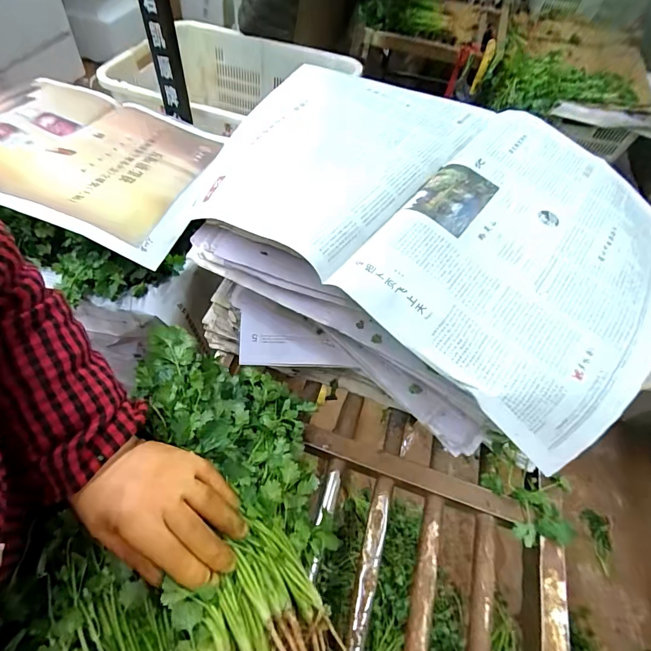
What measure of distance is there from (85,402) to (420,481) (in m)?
0.37

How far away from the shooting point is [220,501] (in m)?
0.34

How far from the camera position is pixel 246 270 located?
1.396 ft

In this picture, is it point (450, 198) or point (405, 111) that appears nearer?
point (450, 198)

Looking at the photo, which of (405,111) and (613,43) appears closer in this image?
(405,111)

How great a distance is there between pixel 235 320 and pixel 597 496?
4.643 feet

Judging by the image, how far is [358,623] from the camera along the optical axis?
1.311 feet

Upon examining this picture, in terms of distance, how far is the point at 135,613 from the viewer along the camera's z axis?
0.32 meters

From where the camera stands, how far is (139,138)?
0.67m

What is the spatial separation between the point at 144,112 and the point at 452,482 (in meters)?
0.83

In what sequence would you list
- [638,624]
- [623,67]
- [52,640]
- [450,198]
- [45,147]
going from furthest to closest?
[623,67] → [638,624] → [45,147] → [450,198] → [52,640]

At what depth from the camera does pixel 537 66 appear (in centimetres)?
135.6

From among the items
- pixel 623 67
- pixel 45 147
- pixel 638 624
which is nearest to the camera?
pixel 45 147

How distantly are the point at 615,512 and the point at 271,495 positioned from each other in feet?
4.68

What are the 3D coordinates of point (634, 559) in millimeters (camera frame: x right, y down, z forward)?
(922, 699, 1286)

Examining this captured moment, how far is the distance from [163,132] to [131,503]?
67.8 centimetres

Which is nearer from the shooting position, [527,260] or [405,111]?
[527,260]

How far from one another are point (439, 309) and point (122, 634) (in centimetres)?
37.3

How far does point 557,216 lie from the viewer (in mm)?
433

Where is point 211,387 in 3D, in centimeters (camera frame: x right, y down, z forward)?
(-12.7, 6.8, 42.4)

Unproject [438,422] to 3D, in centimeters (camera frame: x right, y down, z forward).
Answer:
(11.9, 10.3, 43.6)

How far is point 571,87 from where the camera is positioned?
1.29 m

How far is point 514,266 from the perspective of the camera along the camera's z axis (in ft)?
1.27
